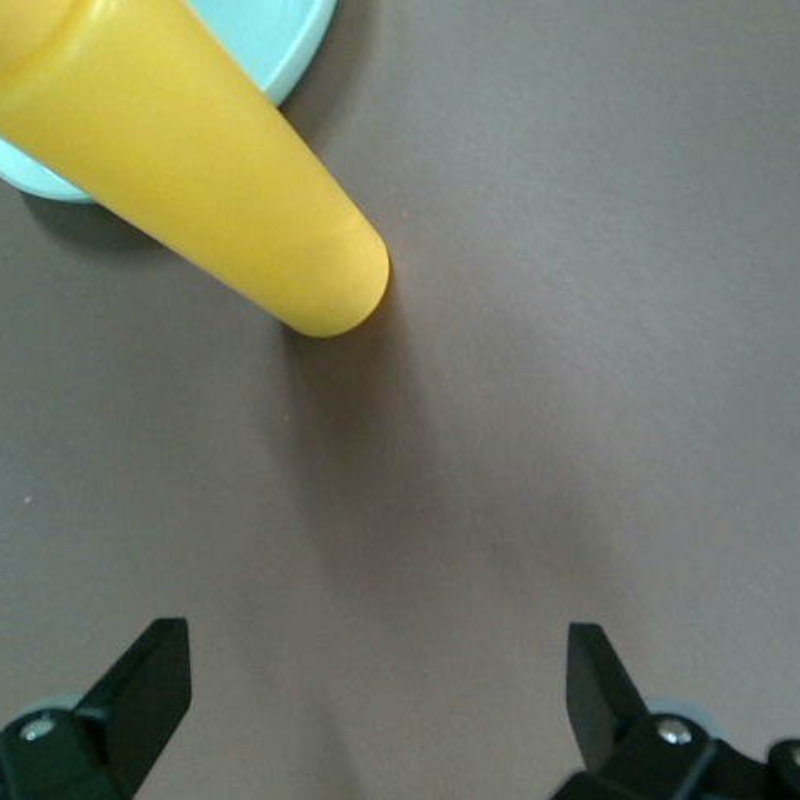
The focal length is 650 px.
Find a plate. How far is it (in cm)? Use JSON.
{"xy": [274, 37], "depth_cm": 26.7}
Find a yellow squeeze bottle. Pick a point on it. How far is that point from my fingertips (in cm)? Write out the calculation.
Where the fingertips would meet: pixel (384, 637), depth ≈ 16.4 cm
Yellow squeeze bottle: pixel (120, 92), depth ≈ 11.8 cm
Forward = object depth - fingertip depth = 11.8 - 16.4 = -4.6 cm
Right of the fingertips ≈ -4.6 cm
Down from the fingertips ≈ -11.7 cm
Total distance = √(forward² + right² + down²) = √((-4.6)² + (-4.6)² + (-11.7)²) = 13.4 cm
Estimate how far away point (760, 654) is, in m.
0.173
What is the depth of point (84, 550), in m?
0.251
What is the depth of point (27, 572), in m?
0.258
